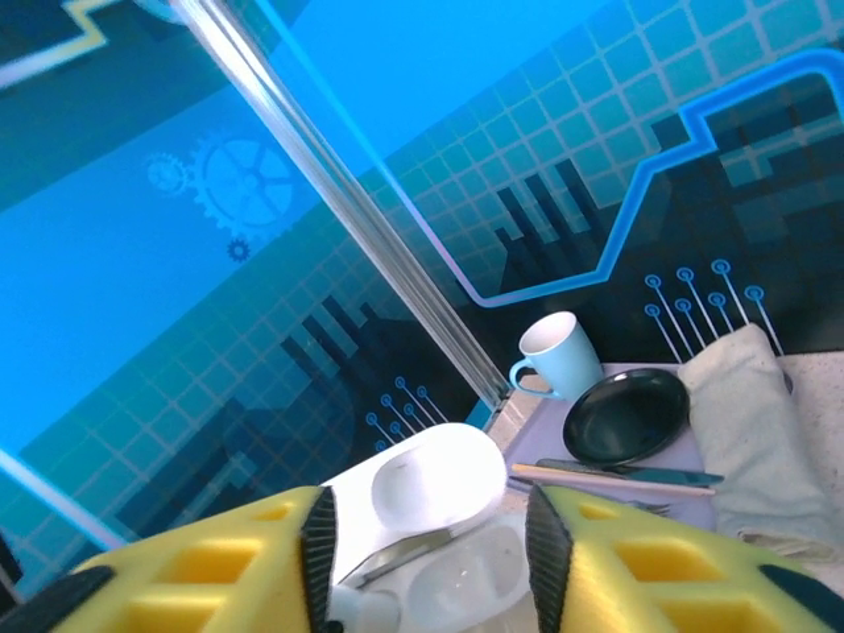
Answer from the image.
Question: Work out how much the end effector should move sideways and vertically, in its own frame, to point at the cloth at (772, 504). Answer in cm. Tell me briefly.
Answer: It's 27.5cm right and 23.9cm down in the gripper's frame.

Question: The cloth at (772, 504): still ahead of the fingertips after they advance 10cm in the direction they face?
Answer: Yes.

